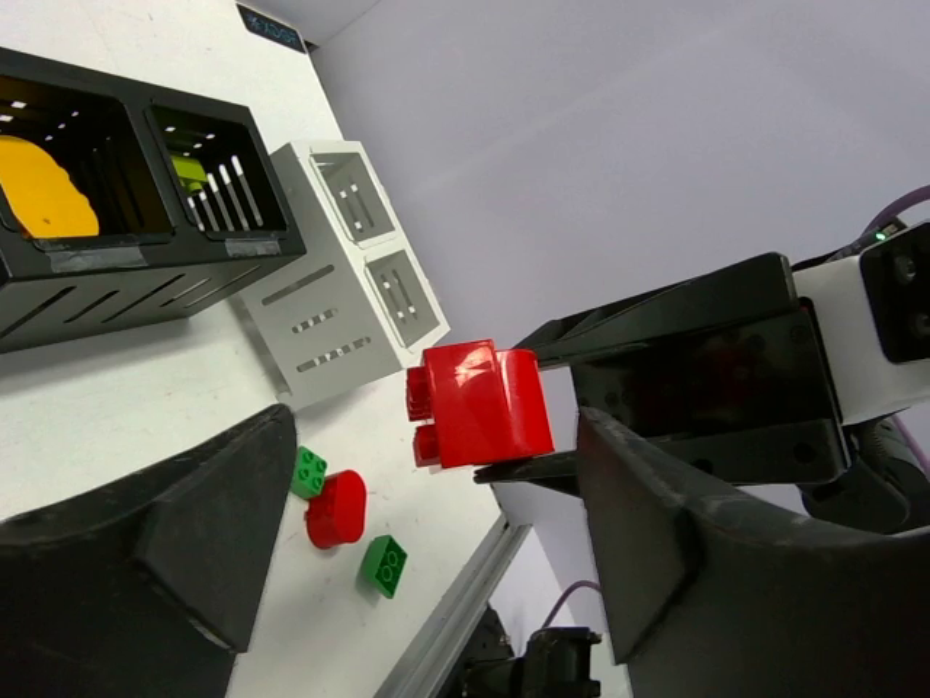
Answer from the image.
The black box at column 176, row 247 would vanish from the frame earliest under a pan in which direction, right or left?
right

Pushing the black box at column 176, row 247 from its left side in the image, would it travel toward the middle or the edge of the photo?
the middle

